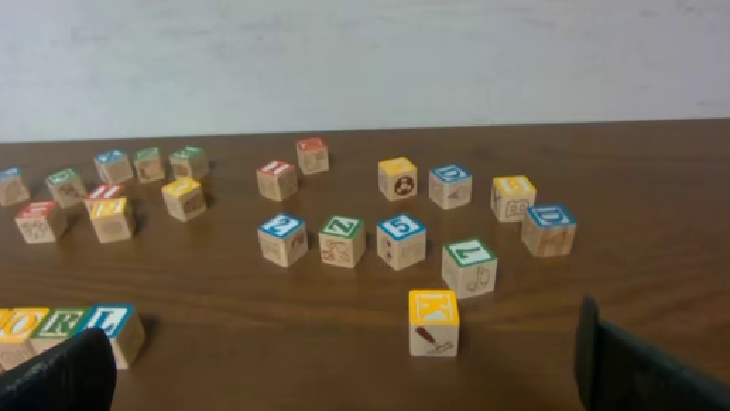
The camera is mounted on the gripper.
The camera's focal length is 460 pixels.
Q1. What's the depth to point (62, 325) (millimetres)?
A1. 292 mm.

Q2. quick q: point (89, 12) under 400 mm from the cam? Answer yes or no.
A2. No.

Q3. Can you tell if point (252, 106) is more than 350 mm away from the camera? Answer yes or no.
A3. Yes.

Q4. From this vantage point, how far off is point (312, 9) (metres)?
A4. 0.537 m.

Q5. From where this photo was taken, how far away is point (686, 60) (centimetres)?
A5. 55.3 cm.

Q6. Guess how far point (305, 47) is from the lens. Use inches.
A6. 22.0 in.

